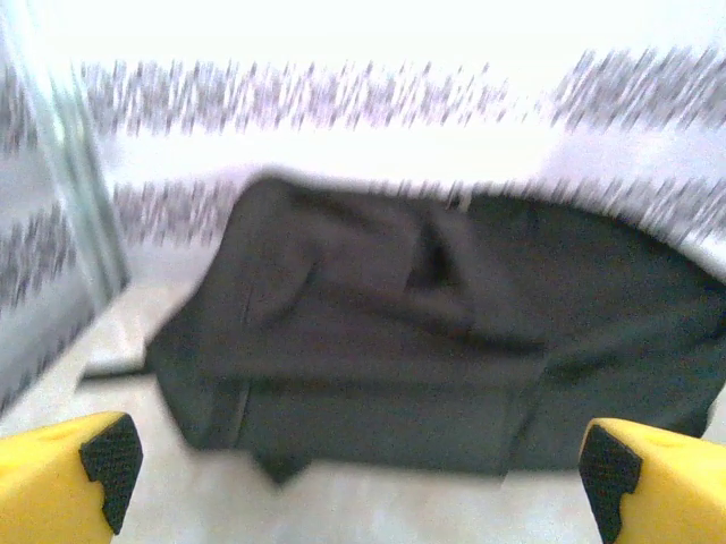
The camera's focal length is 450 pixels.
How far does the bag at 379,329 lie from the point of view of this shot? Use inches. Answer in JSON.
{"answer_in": 10.6}

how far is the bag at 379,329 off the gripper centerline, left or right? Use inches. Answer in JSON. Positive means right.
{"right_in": 0.5}

